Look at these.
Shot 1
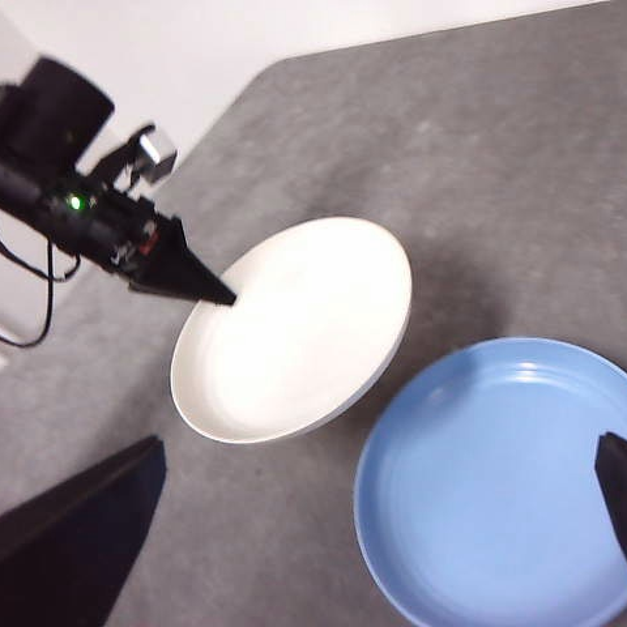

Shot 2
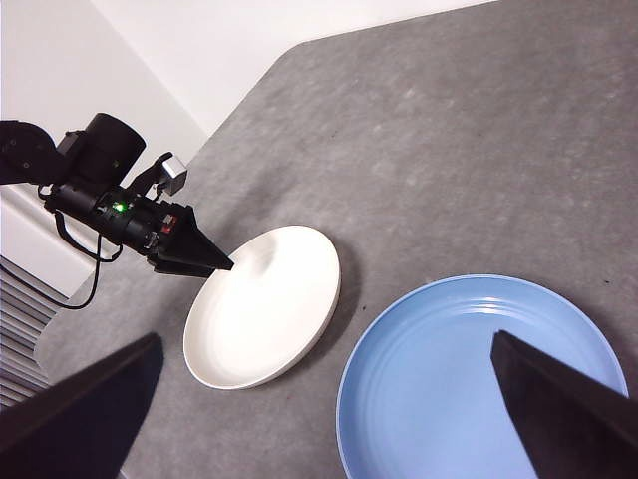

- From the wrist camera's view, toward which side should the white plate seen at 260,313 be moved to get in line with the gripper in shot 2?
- right
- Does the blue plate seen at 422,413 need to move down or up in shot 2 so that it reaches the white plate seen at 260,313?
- up
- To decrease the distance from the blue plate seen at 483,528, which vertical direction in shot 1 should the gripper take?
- down
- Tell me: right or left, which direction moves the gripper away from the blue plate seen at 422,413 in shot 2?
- left
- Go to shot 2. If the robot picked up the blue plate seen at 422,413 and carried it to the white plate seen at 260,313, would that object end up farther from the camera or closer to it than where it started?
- farther
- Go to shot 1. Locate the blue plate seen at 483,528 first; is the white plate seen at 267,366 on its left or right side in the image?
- left
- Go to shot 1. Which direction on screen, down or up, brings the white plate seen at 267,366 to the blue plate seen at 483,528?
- down
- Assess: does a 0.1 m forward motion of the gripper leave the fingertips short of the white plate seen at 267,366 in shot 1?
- yes
